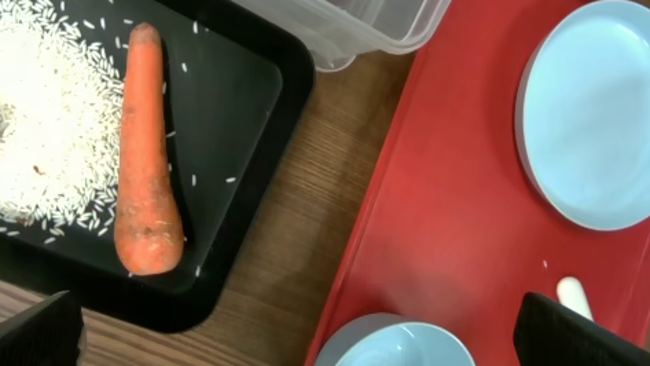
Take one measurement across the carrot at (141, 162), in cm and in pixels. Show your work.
Real size: about 13.8 cm
Edge pixels: (130, 37), (152, 274)
Apparent size = sqrt((152 - 130)^2 + (274 - 37)^2) = 238 px
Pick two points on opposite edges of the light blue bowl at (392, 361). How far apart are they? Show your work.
Real size: about 10.4 cm
Edge pixels: (318, 359), (472, 359)
Apparent size = 472 - 318 = 154 px
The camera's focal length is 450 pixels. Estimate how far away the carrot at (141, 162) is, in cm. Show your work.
Distance from the camera = focal length * real size / apparent size = 450 * 13.8 / 238 = 26.1 cm
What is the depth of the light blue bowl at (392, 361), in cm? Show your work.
Distance from the camera = focal length * real size / apparent size = 450 * 10.4 / 154 = 30.4 cm
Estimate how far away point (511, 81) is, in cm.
35.2
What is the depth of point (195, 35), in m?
0.283
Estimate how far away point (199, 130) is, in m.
0.287
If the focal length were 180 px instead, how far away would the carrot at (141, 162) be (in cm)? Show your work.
Distance from the camera = focal length * real size / apparent size = 180 * 13.8 / 238 = 10.4 cm
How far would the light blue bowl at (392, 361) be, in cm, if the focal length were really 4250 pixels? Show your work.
Distance from the camera = focal length * real size / apparent size = 4250 * 10.4 / 154 = 287.0 cm
